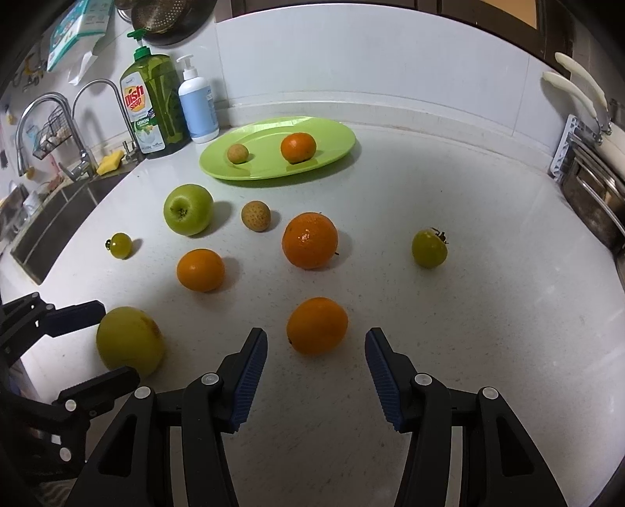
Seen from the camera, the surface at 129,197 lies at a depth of 29.0 centimeters.
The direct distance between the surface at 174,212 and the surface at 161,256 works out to 4.8 centimeters.
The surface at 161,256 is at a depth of 20.3 centimeters.
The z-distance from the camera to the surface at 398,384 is 7.6 centimeters.
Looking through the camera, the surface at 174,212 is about 18.7 centimeters away.
